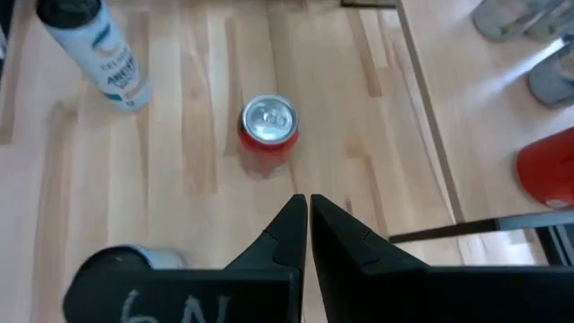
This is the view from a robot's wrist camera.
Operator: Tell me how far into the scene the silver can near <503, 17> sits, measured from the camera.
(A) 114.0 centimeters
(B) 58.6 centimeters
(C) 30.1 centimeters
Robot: C
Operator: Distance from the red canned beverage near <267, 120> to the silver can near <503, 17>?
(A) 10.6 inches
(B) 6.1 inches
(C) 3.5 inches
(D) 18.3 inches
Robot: A
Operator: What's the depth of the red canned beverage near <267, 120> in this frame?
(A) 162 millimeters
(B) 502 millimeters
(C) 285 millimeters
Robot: C
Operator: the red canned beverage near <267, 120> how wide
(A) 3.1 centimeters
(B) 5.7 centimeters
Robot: B
